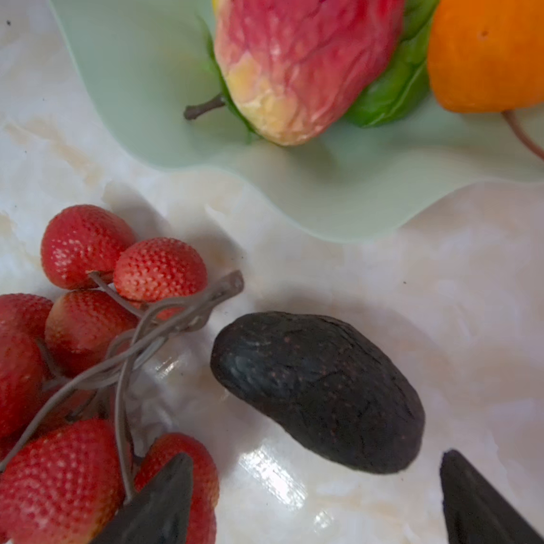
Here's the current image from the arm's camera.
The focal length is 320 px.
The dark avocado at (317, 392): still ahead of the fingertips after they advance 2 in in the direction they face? No
